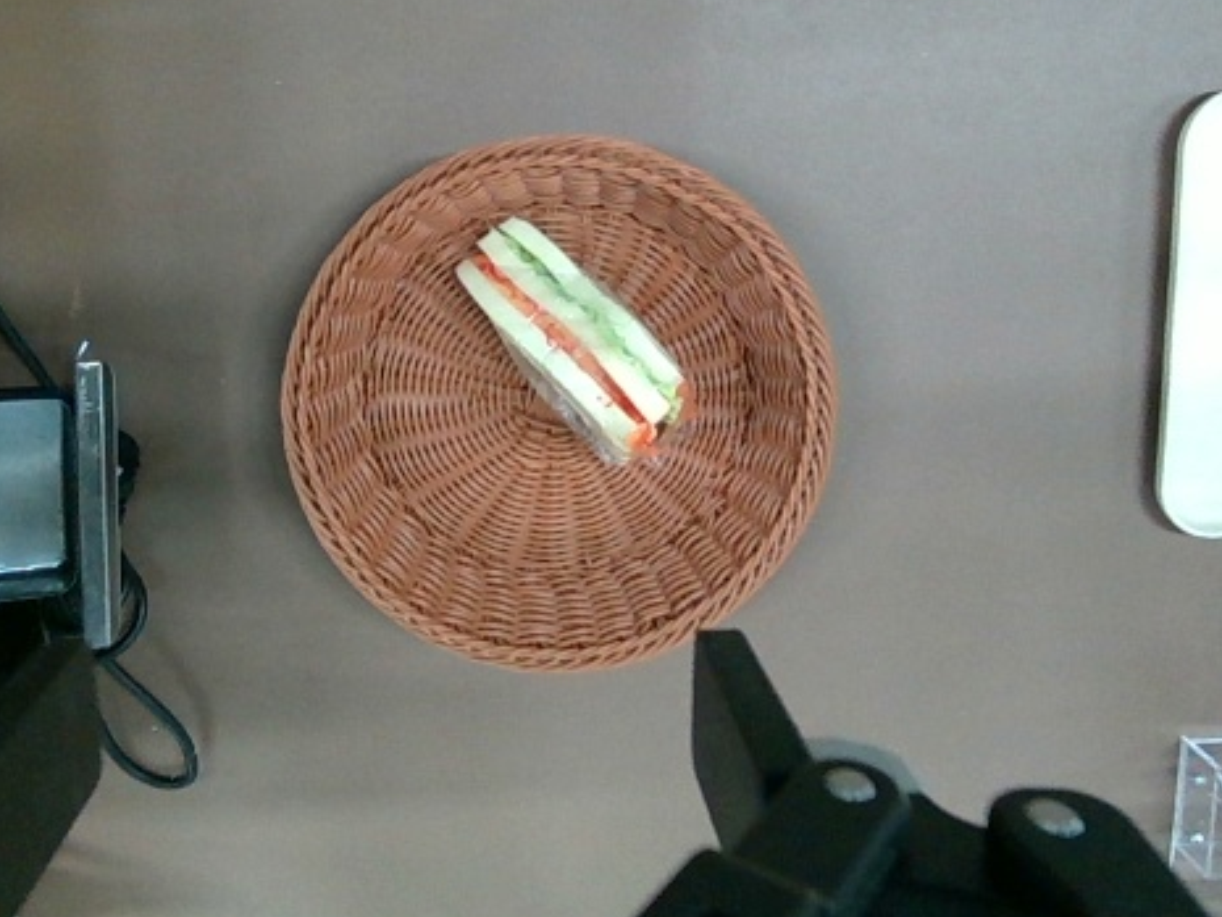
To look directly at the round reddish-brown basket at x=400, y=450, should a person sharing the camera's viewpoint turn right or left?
left
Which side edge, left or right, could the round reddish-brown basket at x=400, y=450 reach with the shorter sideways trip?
left
